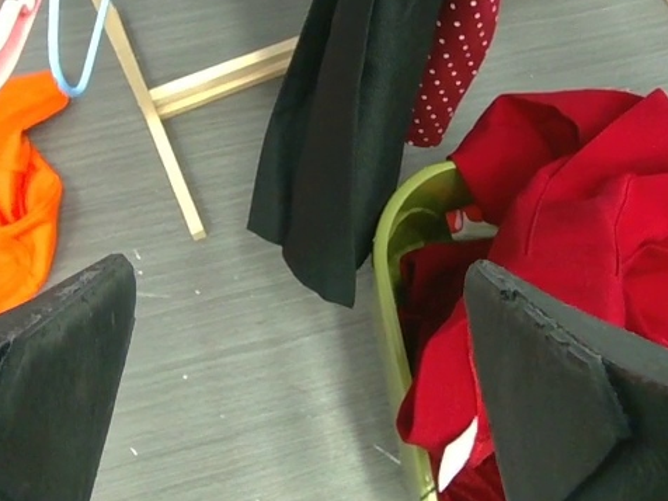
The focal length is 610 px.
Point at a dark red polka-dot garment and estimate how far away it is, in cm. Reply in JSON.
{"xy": [463, 42], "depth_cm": 37.1}
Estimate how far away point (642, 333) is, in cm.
40.5
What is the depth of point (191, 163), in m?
0.599
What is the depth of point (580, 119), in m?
0.386
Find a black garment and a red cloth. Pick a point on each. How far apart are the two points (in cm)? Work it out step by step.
Black garment: at (327, 176), depth: about 33.2 cm
Red cloth: at (620, 184), depth: about 33.4 cm
Gap in the image plane: about 16.3 cm
Depth gap = 33.4 - 33.2 = 0.2 cm
Straight-line distance = sqrt(gap in the image plane^2 + depth gap^2) = sqrt(16.3^2 + 0.2^2) = 16.3 cm
